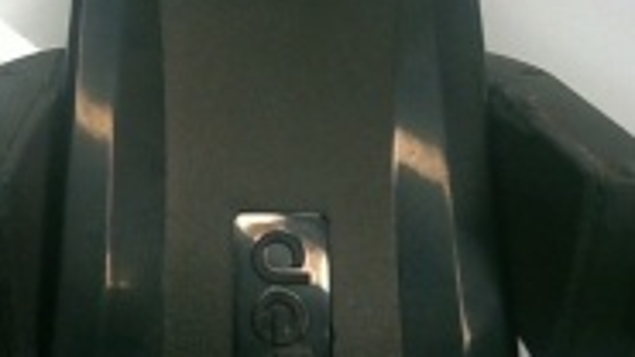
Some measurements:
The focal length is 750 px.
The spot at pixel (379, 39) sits 83 mm from the camera.
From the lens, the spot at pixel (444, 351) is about 77 mm away.
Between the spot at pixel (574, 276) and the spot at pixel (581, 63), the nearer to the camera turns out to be the spot at pixel (574, 276).
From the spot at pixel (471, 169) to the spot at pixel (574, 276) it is 15 mm.
